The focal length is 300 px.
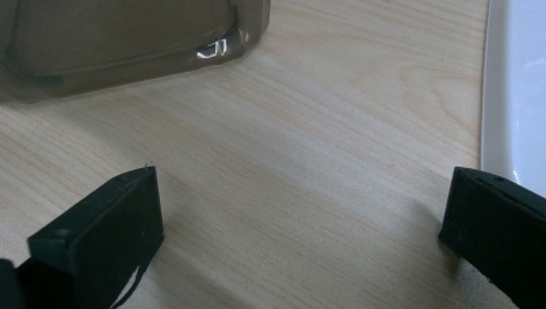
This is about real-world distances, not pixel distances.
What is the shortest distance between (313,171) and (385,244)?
0.034m

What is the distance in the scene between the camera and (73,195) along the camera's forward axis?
4.07 inches

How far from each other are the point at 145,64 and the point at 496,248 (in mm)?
140

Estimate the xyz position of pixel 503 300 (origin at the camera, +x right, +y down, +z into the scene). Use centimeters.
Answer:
(6.9, 4.4, 8.7)

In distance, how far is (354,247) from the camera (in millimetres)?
94

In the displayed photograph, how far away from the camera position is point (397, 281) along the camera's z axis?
0.293 feet

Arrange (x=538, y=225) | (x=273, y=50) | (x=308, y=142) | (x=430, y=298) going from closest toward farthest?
(x=538, y=225) → (x=430, y=298) → (x=308, y=142) → (x=273, y=50)

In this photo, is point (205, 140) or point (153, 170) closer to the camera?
point (153, 170)

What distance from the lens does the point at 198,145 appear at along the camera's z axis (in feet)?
0.367

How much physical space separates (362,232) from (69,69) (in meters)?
0.139

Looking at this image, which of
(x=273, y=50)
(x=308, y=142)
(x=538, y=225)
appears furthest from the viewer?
(x=273, y=50)

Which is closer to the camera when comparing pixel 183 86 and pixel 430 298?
pixel 430 298

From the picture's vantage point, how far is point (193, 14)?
0.146 meters

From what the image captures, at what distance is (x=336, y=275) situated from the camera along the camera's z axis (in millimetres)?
90

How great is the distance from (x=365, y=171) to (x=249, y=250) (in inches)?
1.93

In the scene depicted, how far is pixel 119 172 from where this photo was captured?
106 mm

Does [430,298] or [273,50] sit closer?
[430,298]

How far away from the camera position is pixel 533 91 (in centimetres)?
11.7

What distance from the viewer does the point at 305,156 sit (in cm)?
10.9

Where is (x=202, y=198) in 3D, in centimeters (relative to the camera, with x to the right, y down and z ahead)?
(-2.4, 1.5, 10.2)

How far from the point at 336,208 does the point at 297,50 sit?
7.5 centimetres

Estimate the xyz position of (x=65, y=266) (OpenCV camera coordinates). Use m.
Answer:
(-0.036, 0.019, 0.051)
